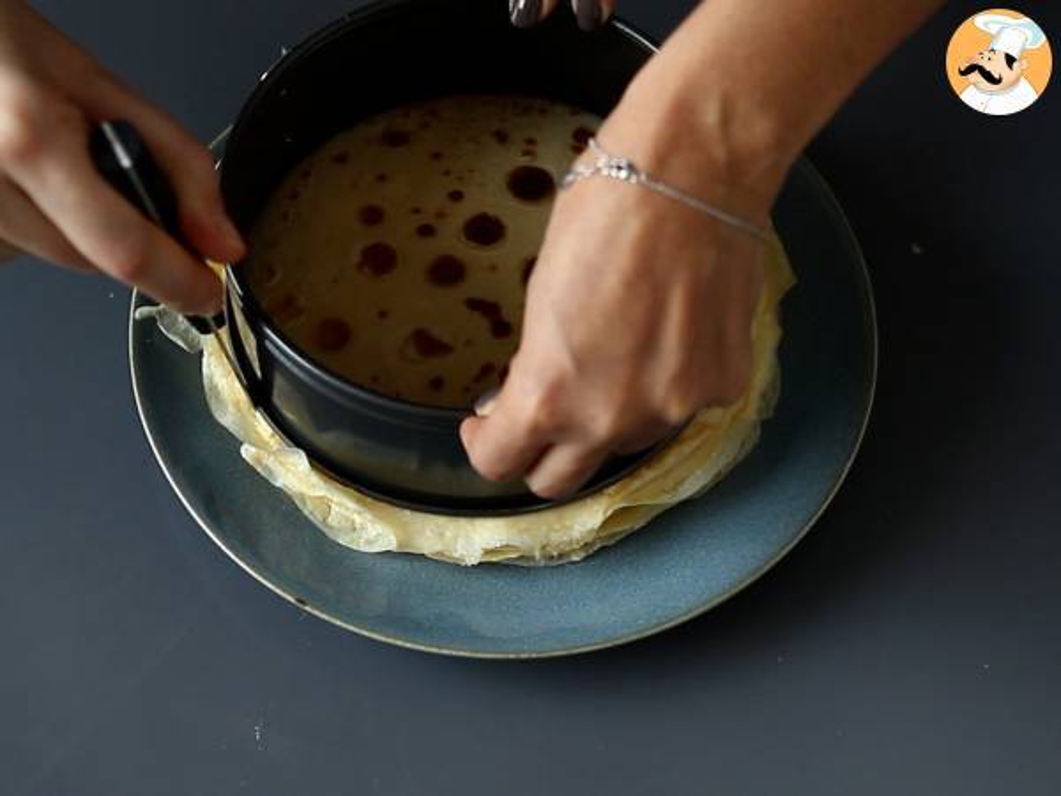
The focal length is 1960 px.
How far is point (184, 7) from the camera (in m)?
0.86
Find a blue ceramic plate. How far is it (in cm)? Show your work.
Position in the image: (618, 572)
Endpoints: (230, 556), (867, 418)
Size in the image = √((867 - 230)² + (556 - 418)²) = 652 px
Actual size ≈ 24.8 cm
Distance = focal length · actual size / size in the image = 1960 · 24.8 / 652 = 74.6 cm
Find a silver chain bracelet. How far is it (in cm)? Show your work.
Position in the image: (653, 184)
Endpoints: (580, 163), (766, 232)
Size in the image = √((766 - 580)² + (232 - 163)²) = 198 px
Actual size ≈ 6.2 cm
Distance = focal length · actual size / size in the image = 1960 · 6.2 / 198 = 61.4 cm
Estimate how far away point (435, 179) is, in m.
0.80
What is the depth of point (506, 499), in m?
0.72
